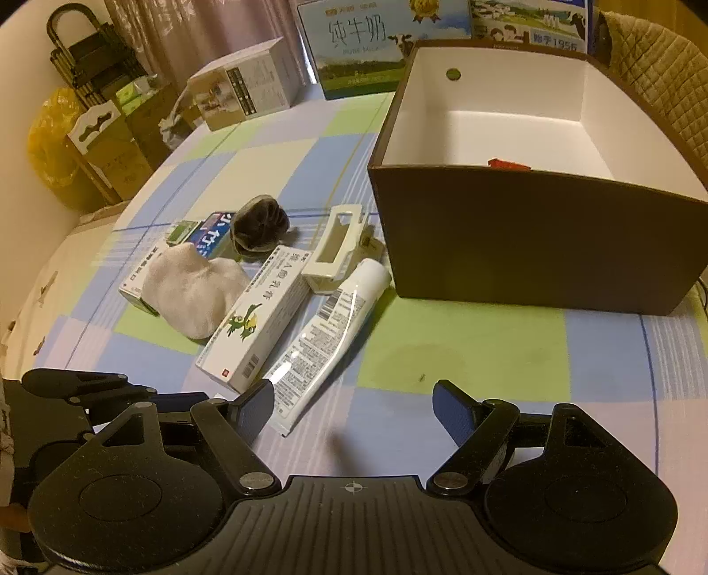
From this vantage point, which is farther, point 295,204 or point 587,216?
point 295,204

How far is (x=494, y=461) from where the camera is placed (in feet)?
0.214

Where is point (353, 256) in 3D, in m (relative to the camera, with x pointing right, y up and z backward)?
(0.000, 0.039, -0.258)

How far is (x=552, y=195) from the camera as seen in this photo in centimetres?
14.0

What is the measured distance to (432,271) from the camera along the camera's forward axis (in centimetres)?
21.7

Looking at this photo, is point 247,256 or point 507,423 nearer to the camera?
point 507,423

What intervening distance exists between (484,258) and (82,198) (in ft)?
5.639

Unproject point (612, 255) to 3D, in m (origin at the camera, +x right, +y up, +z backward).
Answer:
(0.161, 0.031, -0.157)

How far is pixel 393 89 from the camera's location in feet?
1.602

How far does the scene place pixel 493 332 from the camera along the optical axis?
0.219 meters

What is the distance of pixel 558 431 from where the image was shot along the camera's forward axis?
68mm

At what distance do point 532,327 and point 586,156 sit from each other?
274 mm

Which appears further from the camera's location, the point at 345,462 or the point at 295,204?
the point at 295,204

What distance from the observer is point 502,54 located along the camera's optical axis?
1.010ft

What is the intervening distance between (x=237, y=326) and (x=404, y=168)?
164 millimetres

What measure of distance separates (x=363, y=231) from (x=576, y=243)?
16.4 centimetres

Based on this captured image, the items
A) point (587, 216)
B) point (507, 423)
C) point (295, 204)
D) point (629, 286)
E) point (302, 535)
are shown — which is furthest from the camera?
point (295, 204)

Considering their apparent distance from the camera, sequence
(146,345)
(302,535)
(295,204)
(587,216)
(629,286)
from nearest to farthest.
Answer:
(302,535) → (587,216) → (629,286) → (146,345) → (295,204)

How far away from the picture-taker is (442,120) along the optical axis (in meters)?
0.398

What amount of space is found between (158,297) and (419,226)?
8.70 inches

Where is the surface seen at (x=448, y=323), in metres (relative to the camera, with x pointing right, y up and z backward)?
(0.069, -0.013, -0.232)

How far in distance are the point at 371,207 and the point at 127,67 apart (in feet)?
6.490

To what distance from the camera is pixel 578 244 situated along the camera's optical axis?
0.160 metres
